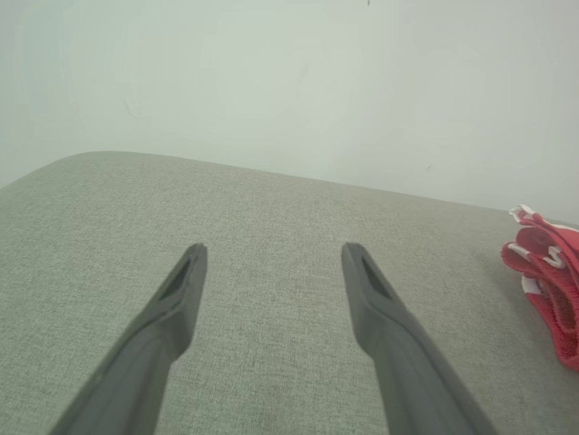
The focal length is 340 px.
- line length the surface at 27,383 to the surface at 37,62: 65 centimetres
- spatial distance the surface at 265,156 to the surface at 474,125: 38 centimetres
- foreground pick, the surface at 27,383 vs the surface at 374,130: the surface at 27,383
